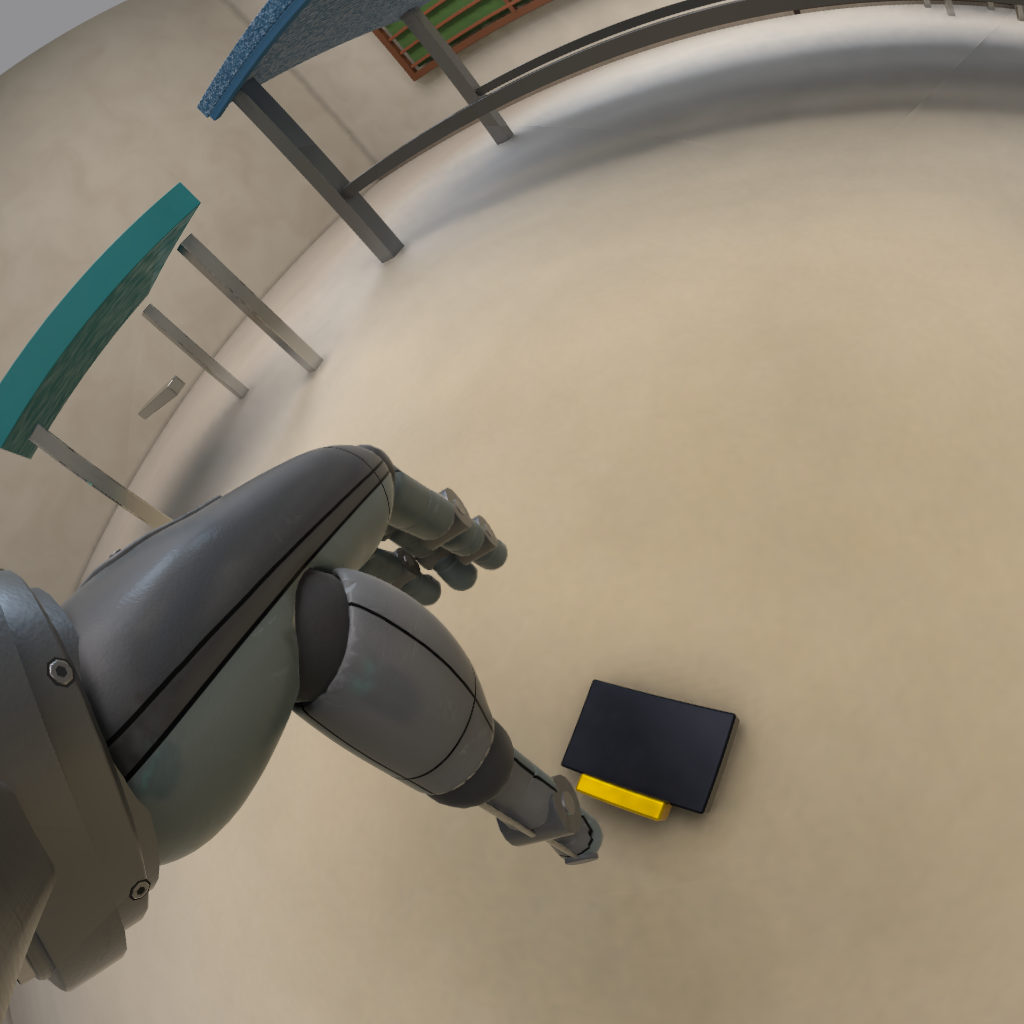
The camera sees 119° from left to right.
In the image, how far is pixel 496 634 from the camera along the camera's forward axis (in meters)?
0.383

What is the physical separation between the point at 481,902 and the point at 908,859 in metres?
0.269

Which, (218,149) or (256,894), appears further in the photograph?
(218,149)

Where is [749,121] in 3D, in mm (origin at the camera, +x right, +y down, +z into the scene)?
(464, -763, 666)

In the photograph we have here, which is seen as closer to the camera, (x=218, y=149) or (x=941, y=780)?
(x=941, y=780)

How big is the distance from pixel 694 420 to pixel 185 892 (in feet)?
2.655

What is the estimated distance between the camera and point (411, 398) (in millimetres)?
674

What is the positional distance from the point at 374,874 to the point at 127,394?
9.640 ft

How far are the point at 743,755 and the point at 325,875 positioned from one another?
1.188 ft

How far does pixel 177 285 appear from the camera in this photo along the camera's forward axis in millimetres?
2276

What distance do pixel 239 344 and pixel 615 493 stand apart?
2.405 meters

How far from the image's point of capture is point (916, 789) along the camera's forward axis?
0.170 meters

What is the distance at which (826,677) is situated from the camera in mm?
235

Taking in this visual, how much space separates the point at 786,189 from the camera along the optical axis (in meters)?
0.492

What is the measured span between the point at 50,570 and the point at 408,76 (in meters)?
3.854

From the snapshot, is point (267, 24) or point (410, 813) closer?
point (410, 813)

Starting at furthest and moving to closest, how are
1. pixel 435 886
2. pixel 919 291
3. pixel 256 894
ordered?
pixel 256 894 > pixel 919 291 > pixel 435 886

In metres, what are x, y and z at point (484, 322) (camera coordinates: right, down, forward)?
(-0.040, -0.278, 0.685)

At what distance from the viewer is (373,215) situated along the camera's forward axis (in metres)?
1.159

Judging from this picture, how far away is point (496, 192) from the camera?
1107 millimetres

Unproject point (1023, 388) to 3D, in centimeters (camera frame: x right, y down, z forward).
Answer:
(39.2, -9.5, 22.0)

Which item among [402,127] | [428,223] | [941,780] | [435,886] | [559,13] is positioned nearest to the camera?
[941,780]

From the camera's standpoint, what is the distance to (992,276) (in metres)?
0.267
